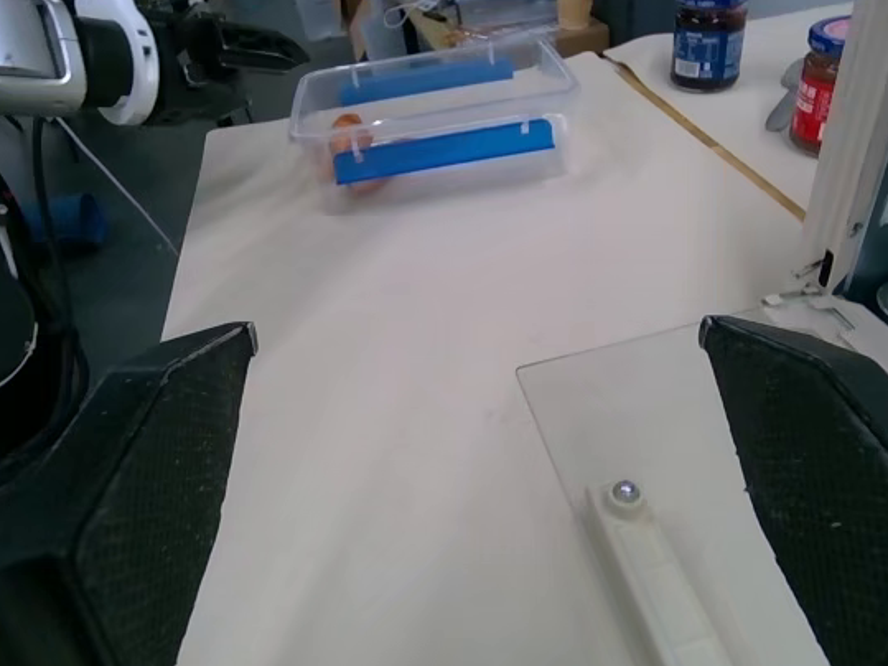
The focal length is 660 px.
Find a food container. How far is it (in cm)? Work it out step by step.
Position in the image: (486, 121)
Edges: (293, 140), (574, 94)
Size in pixels = √((574 - 293)² + (140 - 94)²) = 285 px
True size ≈ 18.5 cm
Depth = focal length · true size / size in pixels = 660 · 18.5 / 285 = 42.8 cm
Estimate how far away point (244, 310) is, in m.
0.40
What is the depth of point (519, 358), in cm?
33.4
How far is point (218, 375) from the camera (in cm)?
8.7
